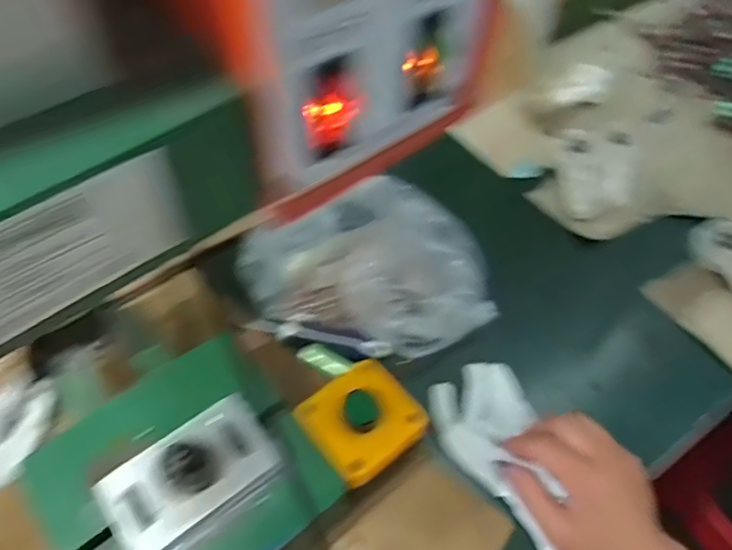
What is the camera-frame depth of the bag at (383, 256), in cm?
51.1
